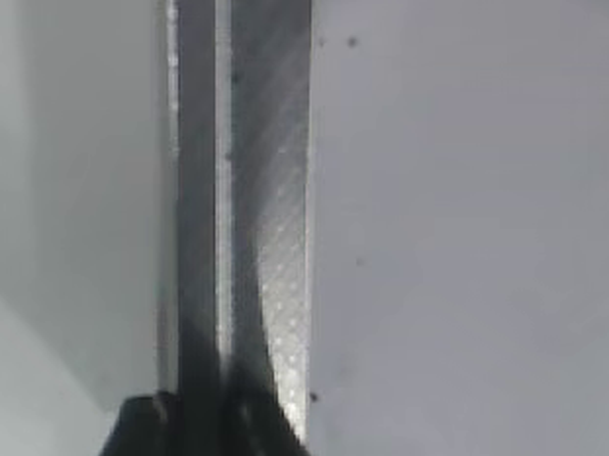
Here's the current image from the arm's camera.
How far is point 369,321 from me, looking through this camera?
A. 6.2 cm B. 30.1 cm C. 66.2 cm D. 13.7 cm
D.
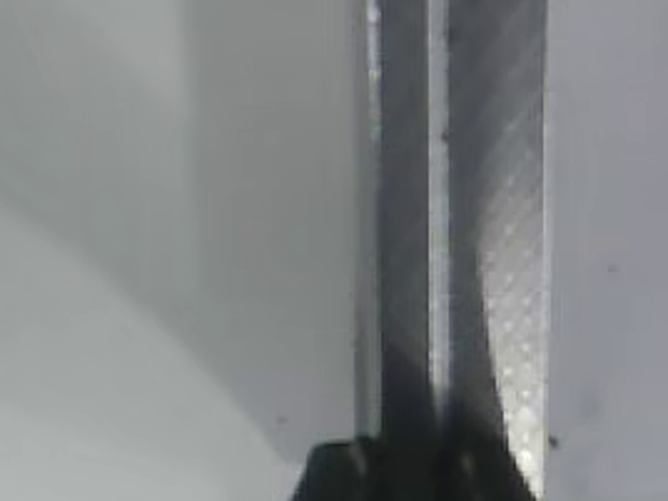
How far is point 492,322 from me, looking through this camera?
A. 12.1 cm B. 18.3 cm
A.
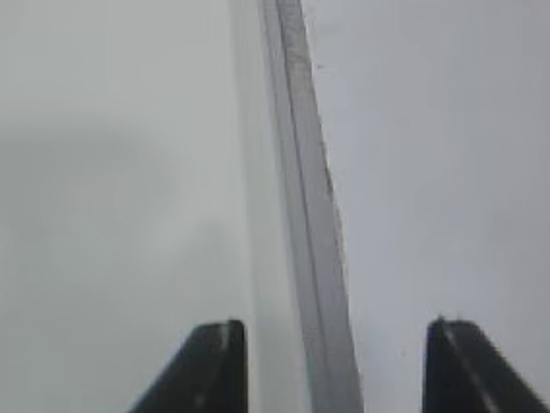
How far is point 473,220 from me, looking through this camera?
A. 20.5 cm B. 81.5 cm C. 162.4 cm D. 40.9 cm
D.
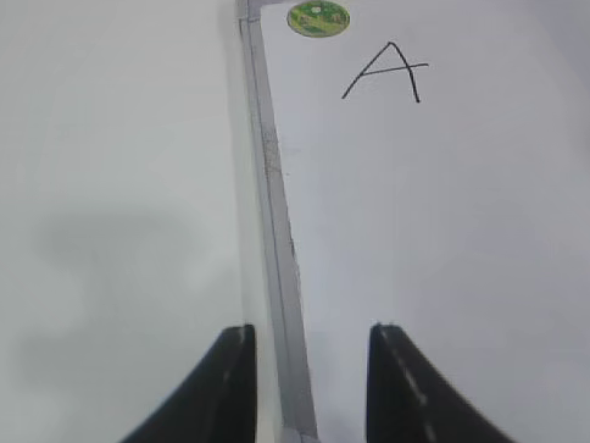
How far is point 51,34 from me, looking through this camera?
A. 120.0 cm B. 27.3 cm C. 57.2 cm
C.
